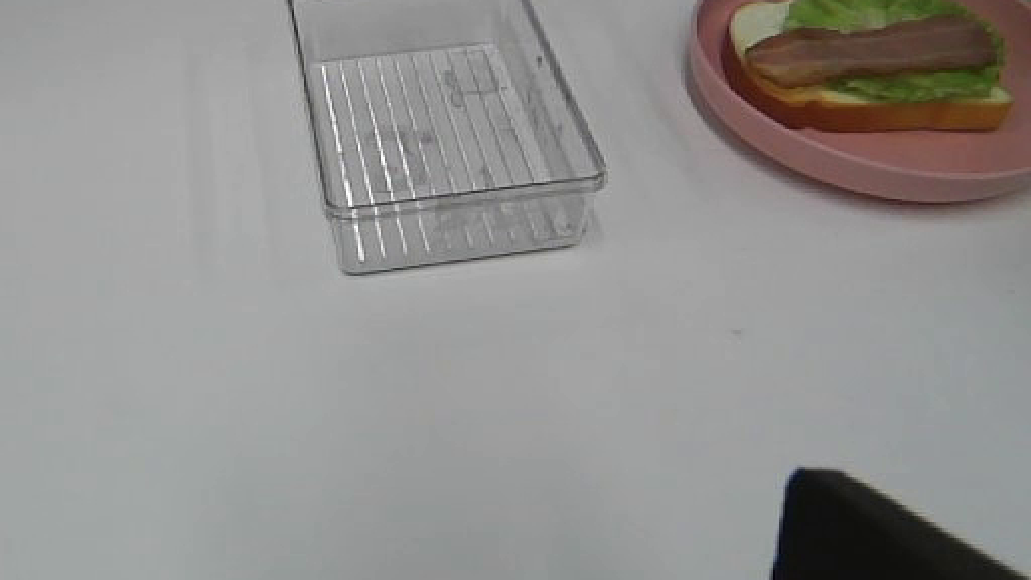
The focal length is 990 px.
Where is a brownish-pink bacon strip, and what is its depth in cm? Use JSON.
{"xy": [800, 57], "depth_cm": 53.9}
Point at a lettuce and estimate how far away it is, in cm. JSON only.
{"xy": [850, 5], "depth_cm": 58.2}
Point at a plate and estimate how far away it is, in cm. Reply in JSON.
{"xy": [899, 166], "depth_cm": 52.5}
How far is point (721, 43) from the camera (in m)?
0.583
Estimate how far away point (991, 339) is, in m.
0.456
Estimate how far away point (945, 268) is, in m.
0.485
